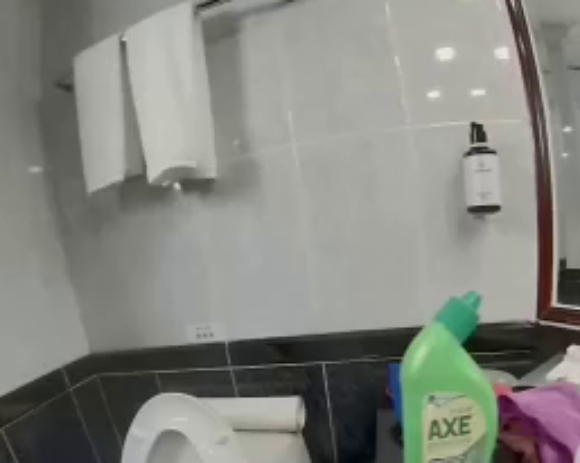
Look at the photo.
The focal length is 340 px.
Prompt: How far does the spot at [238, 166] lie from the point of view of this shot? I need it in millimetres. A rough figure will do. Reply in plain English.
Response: The estimated depth of the spot at [238, 166] from the camera is 760 mm.

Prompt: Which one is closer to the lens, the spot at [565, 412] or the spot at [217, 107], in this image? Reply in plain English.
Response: For the spot at [565, 412] versus the spot at [217, 107], closer to the camera is the spot at [565, 412].

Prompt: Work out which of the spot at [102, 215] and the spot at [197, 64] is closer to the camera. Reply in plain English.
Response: Comparing the spot at [102, 215] and the spot at [197, 64], the smaller distance from the camera belongs to the spot at [197, 64].

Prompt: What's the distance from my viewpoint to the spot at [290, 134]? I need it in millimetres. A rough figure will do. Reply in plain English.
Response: By my estimate, the spot at [290, 134] is 732 mm from the camera.

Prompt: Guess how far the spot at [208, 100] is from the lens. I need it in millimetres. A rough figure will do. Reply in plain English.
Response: Along the camera's viewing axis, the spot at [208, 100] is 733 mm out.

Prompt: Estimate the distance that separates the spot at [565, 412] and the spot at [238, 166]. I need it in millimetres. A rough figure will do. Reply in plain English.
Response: distance from the spot at [565, 412] to the spot at [238, 166] is roughly 726 mm

